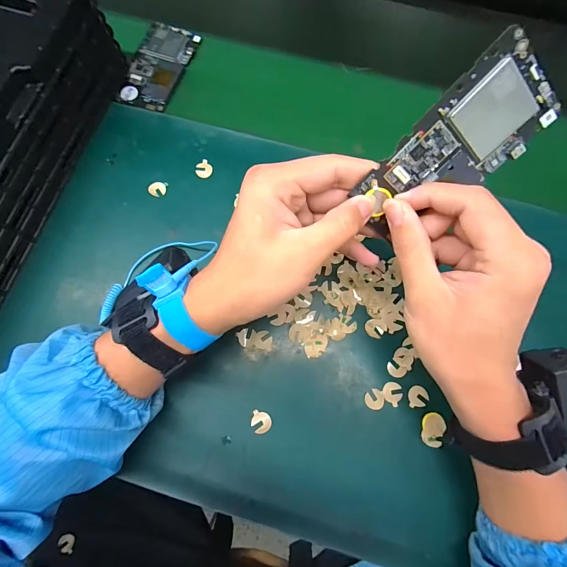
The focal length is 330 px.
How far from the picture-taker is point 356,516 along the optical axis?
0.271 meters

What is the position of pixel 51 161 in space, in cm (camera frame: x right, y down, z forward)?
(-23.5, -12.3, 32.9)

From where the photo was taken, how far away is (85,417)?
0.212 meters

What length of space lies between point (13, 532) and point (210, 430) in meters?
0.142

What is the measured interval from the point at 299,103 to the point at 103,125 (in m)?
0.227

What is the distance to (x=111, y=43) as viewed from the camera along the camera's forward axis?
1.180ft

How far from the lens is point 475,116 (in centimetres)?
19.4

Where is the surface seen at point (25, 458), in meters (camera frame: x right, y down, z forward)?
(-0.173, 0.118, 0.218)

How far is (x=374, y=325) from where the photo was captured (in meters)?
0.309

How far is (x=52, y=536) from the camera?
38.1cm

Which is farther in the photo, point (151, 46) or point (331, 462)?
point (151, 46)

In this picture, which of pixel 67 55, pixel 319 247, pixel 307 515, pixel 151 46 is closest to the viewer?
pixel 319 247

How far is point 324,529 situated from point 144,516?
29.7 cm

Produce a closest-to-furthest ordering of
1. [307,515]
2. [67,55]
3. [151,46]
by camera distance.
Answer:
[307,515]
[67,55]
[151,46]

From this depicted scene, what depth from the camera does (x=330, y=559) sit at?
44.1 centimetres

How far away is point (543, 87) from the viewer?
0.191 m

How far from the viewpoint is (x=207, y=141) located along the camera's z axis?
1.181ft

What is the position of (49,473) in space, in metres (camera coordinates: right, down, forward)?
(-0.164, 0.133, 0.228)

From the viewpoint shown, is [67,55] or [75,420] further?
[67,55]

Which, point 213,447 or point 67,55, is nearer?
point 213,447

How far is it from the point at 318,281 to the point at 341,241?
12.0 cm

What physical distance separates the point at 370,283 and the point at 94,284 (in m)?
0.273

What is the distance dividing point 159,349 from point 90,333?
71 mm
